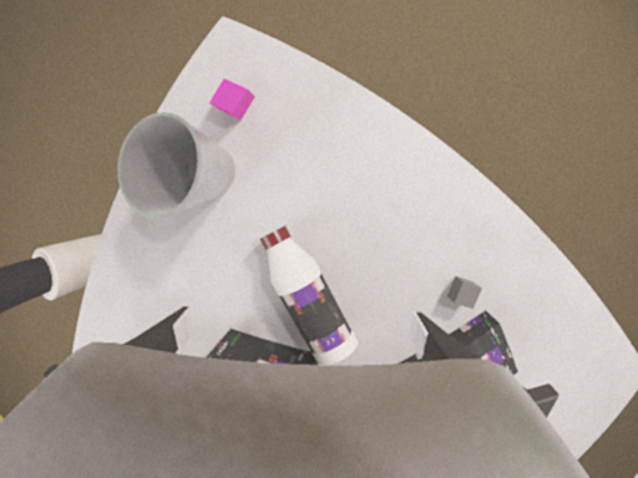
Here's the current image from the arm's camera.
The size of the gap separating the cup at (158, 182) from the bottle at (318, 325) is 62 mm.
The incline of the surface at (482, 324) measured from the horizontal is 90°.
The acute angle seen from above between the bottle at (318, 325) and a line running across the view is 63°.
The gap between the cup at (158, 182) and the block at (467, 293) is 263 mm.
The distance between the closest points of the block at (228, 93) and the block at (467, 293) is 293 mm.
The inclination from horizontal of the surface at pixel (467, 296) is 0°.
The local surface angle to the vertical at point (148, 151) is 7°.
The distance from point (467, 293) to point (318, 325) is 160 mm.
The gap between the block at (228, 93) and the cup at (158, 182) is 32 mm.
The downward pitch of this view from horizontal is 80°.
